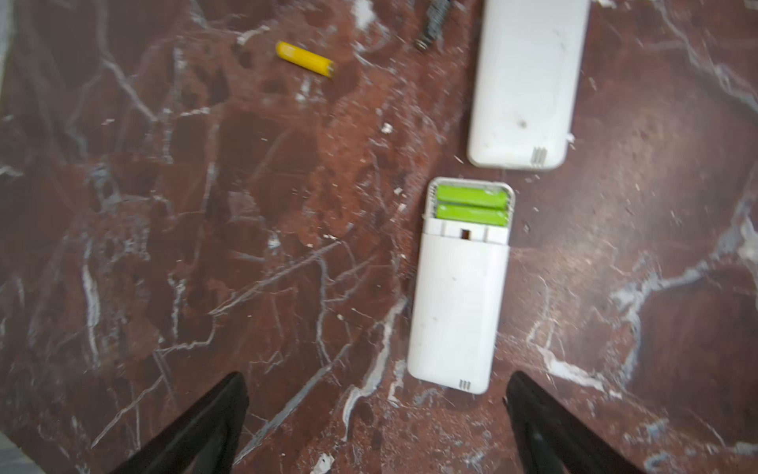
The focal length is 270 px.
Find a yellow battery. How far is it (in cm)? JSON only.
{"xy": [296, 55], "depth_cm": 19.4}
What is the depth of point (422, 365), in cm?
18.1
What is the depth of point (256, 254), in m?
0.22
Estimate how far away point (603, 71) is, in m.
0.16
